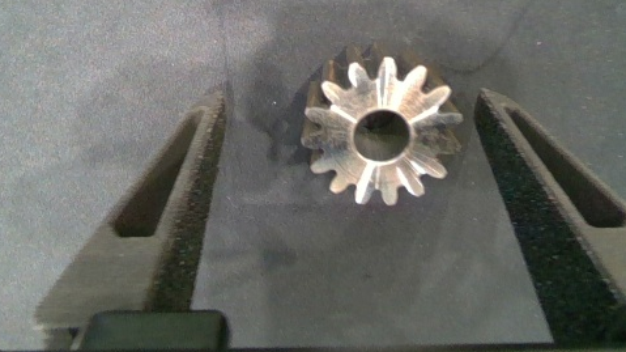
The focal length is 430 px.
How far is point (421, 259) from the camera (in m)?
0.157
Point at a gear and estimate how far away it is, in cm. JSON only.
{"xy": [378, 135], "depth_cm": 11.5}
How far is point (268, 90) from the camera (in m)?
0.134
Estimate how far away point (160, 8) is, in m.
0.125
